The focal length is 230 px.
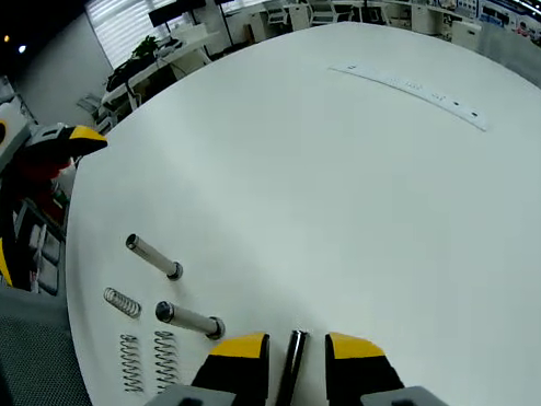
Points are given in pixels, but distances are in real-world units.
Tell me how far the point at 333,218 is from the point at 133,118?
24.25 inches

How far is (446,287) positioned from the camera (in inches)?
4.60

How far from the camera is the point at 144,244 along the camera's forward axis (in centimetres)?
14.8

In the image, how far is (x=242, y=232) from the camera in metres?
0.193

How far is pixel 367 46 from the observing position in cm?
45.5

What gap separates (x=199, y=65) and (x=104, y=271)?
9.541 ft

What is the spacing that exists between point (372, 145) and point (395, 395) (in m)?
0.223

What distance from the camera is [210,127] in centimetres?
32.7

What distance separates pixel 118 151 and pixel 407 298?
1.777ft

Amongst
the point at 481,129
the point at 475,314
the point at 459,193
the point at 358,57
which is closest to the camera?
the point at 475,314

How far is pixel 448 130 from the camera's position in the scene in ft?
0.681

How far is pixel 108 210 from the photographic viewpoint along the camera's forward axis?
11.25 inches

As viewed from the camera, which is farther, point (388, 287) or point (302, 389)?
point (388, 287)

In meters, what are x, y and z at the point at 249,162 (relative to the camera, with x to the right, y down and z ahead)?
(-0.024, -0.044, 0.247)

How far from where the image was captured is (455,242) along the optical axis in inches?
5.25

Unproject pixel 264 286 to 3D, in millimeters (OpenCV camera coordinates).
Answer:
(-5, 59, 158)

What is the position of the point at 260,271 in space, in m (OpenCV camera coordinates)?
(-0.008, 0.051, 0.166)

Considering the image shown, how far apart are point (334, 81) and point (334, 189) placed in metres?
0.242

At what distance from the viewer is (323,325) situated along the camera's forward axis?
0.130 metres

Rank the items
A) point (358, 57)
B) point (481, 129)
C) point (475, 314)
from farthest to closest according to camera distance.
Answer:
point (358, 57) > point (481, 129) > point (475, 314)

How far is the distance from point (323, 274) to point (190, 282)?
109mm

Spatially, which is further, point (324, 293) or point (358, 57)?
point (358, 57)
